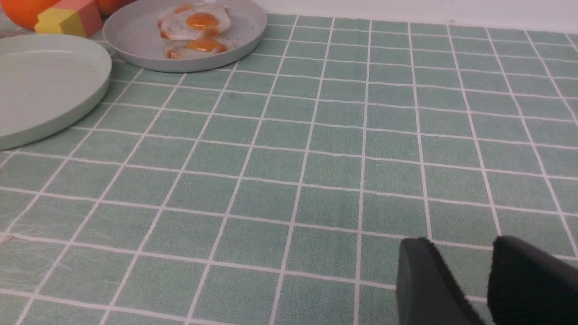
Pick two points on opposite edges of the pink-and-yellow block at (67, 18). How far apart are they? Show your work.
Actual size ≈ 7.2 cm
Endpoints: (38, 18), (101, 18)
Size in the image = 101 − 38 = 63 px
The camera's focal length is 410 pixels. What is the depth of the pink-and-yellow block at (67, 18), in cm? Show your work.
Distance = focal length × actual size ÷ size in the image = 410 × 7.2 ÷ 63 = 46.9 cm
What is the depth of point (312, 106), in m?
0.397
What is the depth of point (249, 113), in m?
0.387
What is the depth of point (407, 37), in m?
0.506
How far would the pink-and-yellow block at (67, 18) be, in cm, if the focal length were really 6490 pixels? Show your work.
Distance = focal length × actual size ÷ size in the image = 6490 × 7.2 ÷ 63 = 741.7 cm
